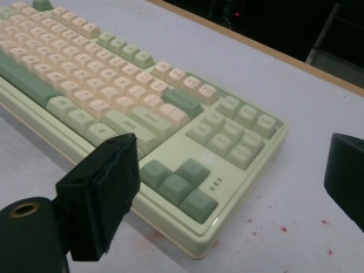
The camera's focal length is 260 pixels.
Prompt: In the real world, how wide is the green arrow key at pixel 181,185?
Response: 0.016 metres.

